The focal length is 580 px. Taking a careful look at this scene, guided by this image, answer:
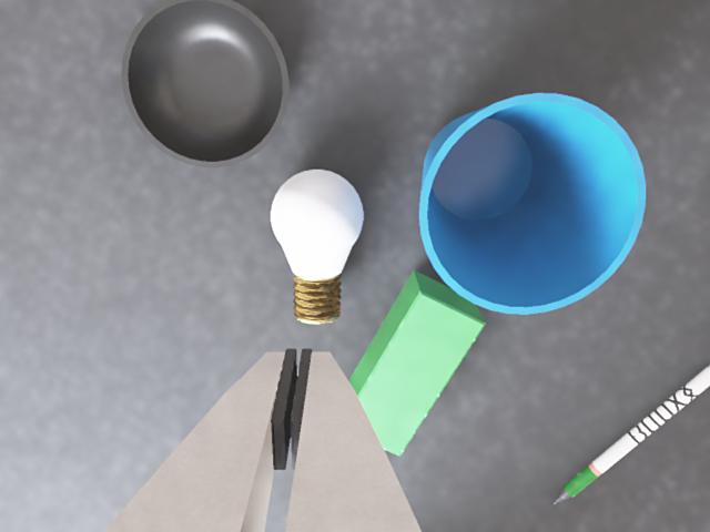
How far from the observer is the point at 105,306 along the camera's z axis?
339 millimetres

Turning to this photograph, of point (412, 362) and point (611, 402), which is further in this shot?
point (611, 402)

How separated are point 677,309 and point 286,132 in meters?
0.247

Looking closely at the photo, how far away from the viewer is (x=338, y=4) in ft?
0.946

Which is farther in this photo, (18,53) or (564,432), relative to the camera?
(564,432)

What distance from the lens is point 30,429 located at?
1.198 ft

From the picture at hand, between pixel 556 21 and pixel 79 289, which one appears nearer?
pixel 556 21

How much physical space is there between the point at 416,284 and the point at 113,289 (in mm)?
174

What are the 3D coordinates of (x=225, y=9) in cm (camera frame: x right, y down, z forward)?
(-6.0, -11.9, 27.1)

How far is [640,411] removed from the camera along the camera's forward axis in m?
0.363

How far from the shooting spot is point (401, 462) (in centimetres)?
37.5

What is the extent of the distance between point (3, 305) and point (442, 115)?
0.272 metres

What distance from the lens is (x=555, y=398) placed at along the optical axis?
0.360m

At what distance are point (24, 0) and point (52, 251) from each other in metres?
0.130

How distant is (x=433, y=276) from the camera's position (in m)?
0.334

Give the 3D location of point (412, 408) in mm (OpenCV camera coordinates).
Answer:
(31, 79, 320)

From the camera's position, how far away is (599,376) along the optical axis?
355 mm
